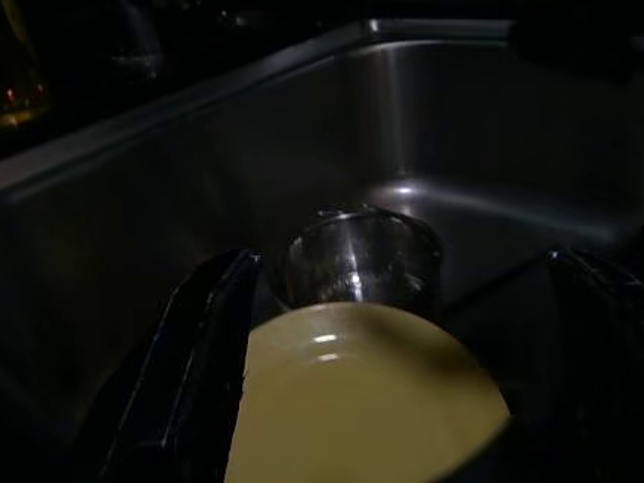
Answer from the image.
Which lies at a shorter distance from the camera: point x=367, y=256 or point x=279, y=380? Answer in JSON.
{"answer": "point x=279, y=380"}

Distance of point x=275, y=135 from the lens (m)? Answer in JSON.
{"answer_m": 0.551}

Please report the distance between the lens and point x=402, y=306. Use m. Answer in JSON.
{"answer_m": 0.485}

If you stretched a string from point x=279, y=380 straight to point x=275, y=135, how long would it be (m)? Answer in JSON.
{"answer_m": 0.235}

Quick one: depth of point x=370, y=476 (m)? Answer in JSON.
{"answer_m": 0.339}

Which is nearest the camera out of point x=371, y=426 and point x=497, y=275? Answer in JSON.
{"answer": "point x=371, y=426"}

